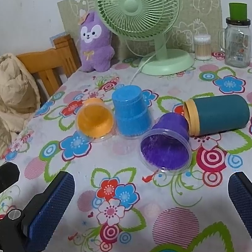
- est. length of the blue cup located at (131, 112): 9.2 cm
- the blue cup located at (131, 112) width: 5.9 cm
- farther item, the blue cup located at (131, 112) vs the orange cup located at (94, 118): The orange cup
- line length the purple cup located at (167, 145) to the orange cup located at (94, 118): 16.7 cm
